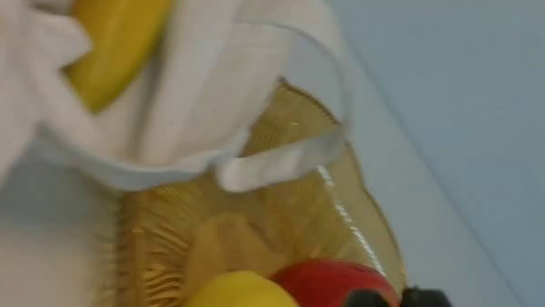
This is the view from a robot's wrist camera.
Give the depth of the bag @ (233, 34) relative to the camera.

0.345 m from the camera.

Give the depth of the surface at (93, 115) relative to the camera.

0.329 m from the camera.

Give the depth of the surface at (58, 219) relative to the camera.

0.333 m from the camera.

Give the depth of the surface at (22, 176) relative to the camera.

0.322 m from the camera.

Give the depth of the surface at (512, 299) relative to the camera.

0.865 m from the camera.

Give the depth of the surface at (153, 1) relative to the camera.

0.331 m from the camera.

